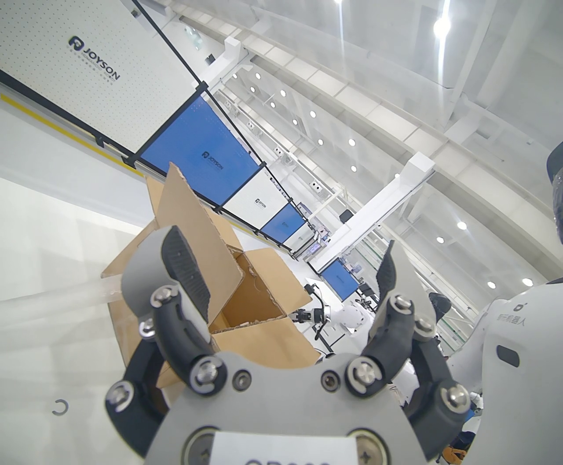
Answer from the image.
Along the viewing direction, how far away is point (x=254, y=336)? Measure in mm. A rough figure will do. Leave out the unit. 350
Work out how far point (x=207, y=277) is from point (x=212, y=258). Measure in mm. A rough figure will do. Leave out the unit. 28
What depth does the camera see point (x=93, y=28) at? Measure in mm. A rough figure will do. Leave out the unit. 1332
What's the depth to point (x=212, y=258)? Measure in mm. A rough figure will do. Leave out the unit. 274
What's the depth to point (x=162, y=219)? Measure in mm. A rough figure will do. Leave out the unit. 347
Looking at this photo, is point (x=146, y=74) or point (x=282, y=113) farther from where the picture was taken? point (x=282, y=113)
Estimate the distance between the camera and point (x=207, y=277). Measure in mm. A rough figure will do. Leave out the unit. 281
